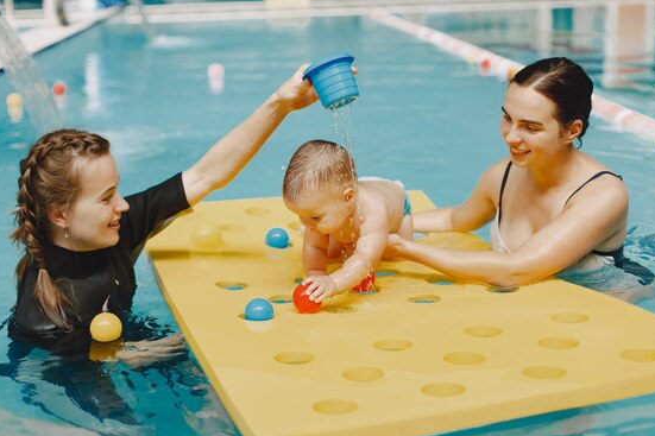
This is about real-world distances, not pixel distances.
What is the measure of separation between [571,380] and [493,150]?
4.27 m

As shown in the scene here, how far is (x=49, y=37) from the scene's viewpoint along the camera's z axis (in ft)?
40.7

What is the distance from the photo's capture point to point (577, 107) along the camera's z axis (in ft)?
11.2

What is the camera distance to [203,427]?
2979 millimetres

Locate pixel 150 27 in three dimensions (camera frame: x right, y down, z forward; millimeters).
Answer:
(-2533, -2719, 14124)

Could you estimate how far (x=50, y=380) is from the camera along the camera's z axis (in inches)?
128

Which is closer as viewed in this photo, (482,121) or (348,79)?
(348,79)

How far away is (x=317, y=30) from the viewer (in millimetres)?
13521

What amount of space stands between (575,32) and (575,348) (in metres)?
10.00

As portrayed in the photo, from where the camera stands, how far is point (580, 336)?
2.95 metres

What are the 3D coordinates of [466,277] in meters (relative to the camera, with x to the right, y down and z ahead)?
(0.49, 0.21, 3.50)

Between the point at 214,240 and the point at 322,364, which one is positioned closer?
the point at 322,364

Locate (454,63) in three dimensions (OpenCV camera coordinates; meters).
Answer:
(1.36, -1.65, 10.53)

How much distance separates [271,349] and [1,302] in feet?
5.94

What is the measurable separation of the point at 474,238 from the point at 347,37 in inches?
354

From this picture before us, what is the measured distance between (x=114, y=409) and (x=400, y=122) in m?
5.01

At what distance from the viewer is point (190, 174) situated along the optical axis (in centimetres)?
363

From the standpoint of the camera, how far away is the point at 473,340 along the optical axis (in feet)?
9.70

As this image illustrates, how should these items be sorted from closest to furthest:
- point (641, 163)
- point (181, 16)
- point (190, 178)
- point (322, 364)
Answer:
point (322, 364) → point (190, 178) → point (641, 163) → point (181, 16)

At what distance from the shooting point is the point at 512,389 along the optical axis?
100 inches

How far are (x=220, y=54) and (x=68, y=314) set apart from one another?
873 cm

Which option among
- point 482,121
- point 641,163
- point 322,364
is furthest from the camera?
point 482,121

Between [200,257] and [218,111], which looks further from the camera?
[218,111]
